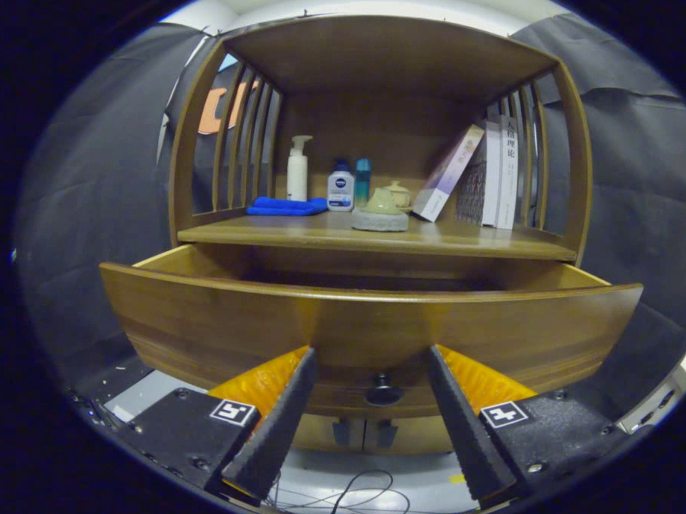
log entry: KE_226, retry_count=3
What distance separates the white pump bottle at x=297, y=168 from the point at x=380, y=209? 29.8 centimetres
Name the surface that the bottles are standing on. A brown wooden shelf
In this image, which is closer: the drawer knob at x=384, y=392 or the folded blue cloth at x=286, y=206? the drawer knob
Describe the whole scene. A wooden cabinet with slatted sides stands in front of dark hanging fabric, with its wide drawer pulled open. Bottles, a folded blue cloth, small pale items and some books sit on the shelf above the drawer. Two gripper fingers with black and orange parts reach in from the bottom of the view.
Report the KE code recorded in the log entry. The code recorded is KE_226.
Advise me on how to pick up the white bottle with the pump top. Grip it around the body and keep it upright, avoiding pressing down on the pump.
